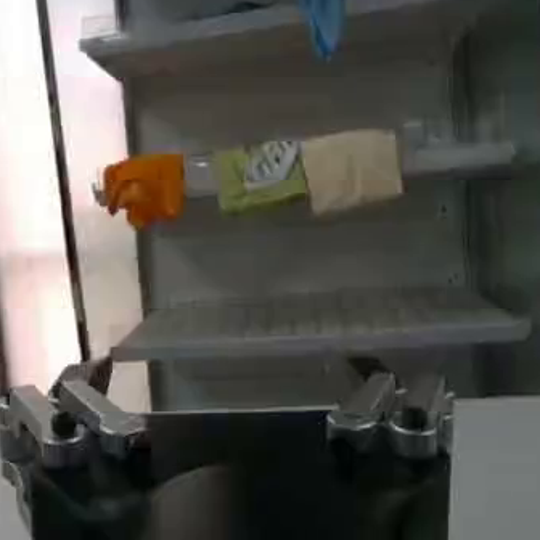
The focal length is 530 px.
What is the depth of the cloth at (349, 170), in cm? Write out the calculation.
Physical size ≈ 19.1 cm
Opposite edges: (307, 179), (398, 160)
Size in pixels = sqrt((398 - 307)^2 + (179 - 160)^2) = 93 px
Distance = focal length * physical size / size in pixels = 530 * 19.1 / 93 = 108.8 cm
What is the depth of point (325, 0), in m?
1.114
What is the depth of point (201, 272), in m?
1.585
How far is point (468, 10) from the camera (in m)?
1.180
